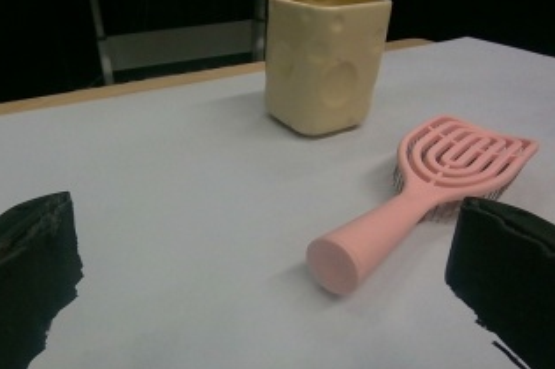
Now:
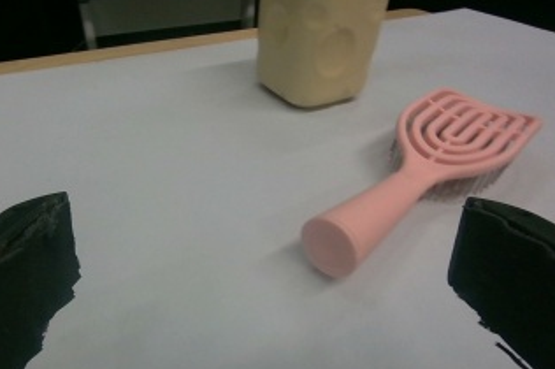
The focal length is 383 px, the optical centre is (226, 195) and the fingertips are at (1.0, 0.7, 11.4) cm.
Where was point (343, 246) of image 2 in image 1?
[345, 265]
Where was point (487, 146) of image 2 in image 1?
[485, 169]
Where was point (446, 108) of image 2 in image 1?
[446, 133]
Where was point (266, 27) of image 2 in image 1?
[272, 62]
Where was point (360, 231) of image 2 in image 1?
[362, 250]
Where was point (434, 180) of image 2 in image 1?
[435, 202]
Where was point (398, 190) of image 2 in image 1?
[400, 212]
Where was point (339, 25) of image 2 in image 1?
[341, 59]
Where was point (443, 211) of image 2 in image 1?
[445, 232]
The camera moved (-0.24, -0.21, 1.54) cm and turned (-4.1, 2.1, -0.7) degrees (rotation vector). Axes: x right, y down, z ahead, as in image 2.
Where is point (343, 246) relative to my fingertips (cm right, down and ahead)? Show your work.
In image 1: (345, 265)
Lens distortion: small
Corrected for the turn = (345, 265) rotated by (4.1, -2.1, 0.7) degrees = (328, 238)
Disparity in x = 328 − 343 = -15 px
Pixels from centre = 328 − 226 = 102 px
Depth = (focal length × move right − pixels from centre × move ahead) / disparity = (383 × (-0.24) − 102 × 1.54) / (-15) = (-91.92 − 157.08) / (-15) = -249 / (-15) = 16.6 cm
Right of the camera = (x − centre x) × depth / focal length = (343 − 226) × 16.6 / 383 = 5.1 cm
Down from the camera = (y − centre y) × depth / focal length = (246 − 195) × 16.6 / 383 = 2.2 cm
Offset = (right, down, depth) − fingertips = (5.1, 2.2, 16.6) − (1.0, 0.7, 11.4) = (4.1, 1.5, 5.2) cm
Between the fingers? no
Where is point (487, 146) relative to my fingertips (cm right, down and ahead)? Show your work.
In image 1: (485, 169)
Lens distortion: small
Corrected for the turn = (485, 169) rotated by (4.1, -2.1, 0.7) degrees = (467, 145)
Disparity in x = 467 − 487 = -20 px
Pixels from centre = 467 − 226 = 241 px
Depth = (focal length × move right − pixels from centre × move ahead) / disparity = (383 × (-0.24) − 241 × 1.54) / (-20) = (-91.92 − 371.14) / (-20) = -463.06 / (-20) = 23.2 cm
Right of the camera ≈ 16.0 cm
Down from the camera ≈ -3.0 cm
Offset = (right, down, depth) − fingertips = (16.0, -3.0, 23.2) − (1.0, 0.7, 11.4) = (15.0, -3.7, 11.8) cm
Between the fingers? no
